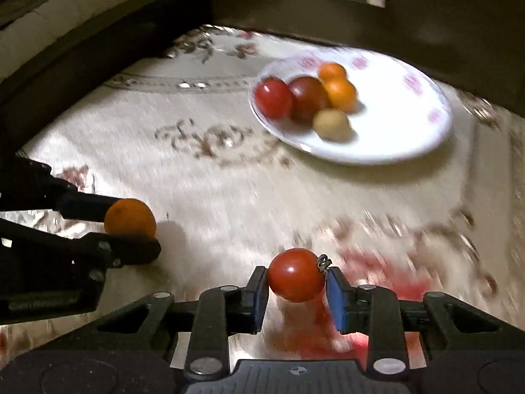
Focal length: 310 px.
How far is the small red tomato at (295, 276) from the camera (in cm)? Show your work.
Real size ≈ 2.4 cm
Edges: (286, 250), (304, 302)
Apparent size = √((304 - 286)² + (302 - 250)²) = 55 px
Depth = focal length · real size / apparent size = 310 · 2.4 / 55 = 13.5 cm
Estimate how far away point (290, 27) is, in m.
0.373
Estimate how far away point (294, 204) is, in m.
0.224
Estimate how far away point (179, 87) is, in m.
0.322
